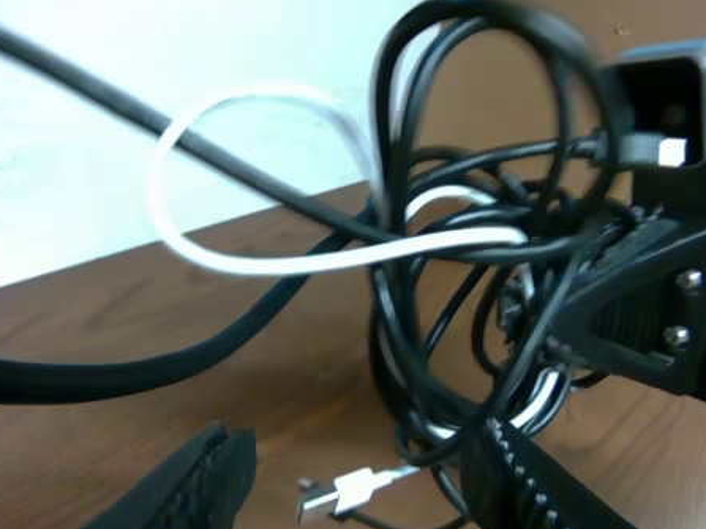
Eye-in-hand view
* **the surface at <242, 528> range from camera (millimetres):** 71
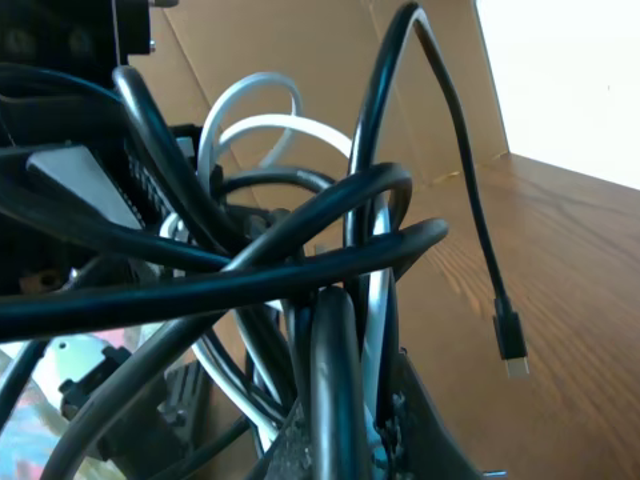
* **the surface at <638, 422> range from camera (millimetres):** 346
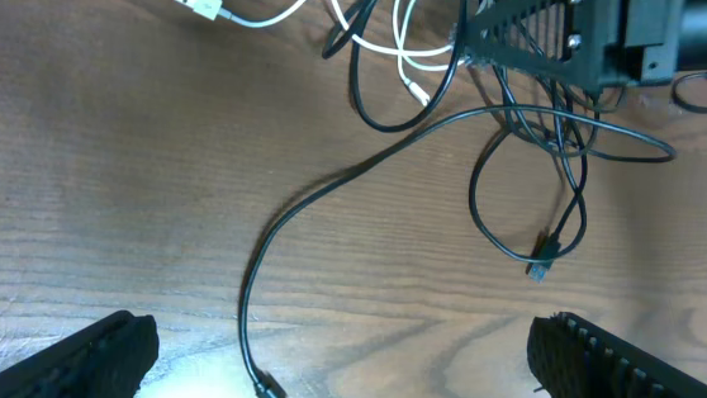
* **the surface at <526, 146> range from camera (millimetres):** 368
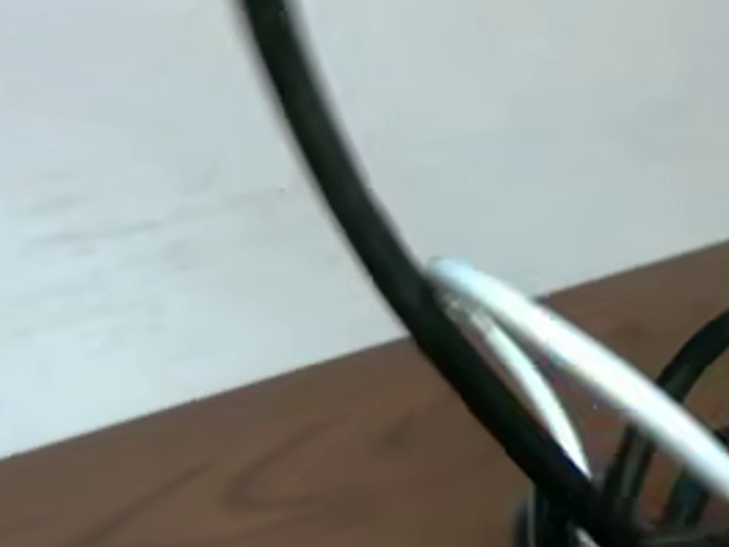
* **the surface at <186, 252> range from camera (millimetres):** 609
